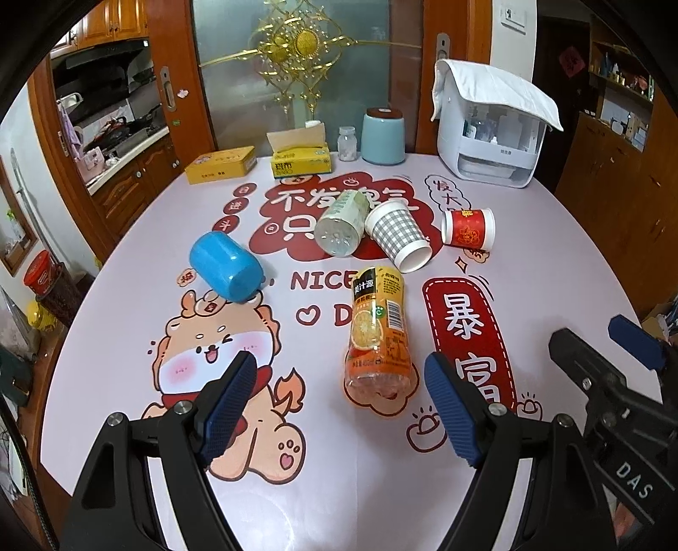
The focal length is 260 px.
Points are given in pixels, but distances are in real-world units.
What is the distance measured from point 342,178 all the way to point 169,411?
1.821ft

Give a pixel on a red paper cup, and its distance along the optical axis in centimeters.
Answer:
[467,228], 34.4 centimeters

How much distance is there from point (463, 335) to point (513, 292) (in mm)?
126

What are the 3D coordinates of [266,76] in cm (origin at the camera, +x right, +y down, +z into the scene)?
(-18.8, -56.3, 50.7)

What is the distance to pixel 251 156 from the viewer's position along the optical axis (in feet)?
1.949

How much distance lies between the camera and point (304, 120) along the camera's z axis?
0.618m

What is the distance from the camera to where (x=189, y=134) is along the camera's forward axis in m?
0.592

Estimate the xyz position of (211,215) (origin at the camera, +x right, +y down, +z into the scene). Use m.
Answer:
(-0.257, -0.148, 0.474)

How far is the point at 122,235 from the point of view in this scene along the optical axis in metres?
1.056

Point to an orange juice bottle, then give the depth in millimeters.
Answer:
(378, 339), 222 millimeters

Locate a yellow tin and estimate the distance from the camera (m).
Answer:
(220, 171), 0.564 m

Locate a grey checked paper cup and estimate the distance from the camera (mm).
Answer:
[397, 240], 324 mm

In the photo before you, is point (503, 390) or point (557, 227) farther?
point (557, 227)

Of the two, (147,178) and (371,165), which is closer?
(371,165)

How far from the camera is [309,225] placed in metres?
0.430

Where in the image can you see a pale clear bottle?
(341, 228)

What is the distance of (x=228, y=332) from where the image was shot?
0.299 metres

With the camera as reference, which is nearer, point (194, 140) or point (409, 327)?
point (409, 327)

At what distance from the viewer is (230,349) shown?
0.285m

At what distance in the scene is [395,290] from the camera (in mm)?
264

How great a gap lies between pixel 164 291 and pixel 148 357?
4.53 inches

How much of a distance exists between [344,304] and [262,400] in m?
0.151

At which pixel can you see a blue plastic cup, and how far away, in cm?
[226,267], 29.8 cm
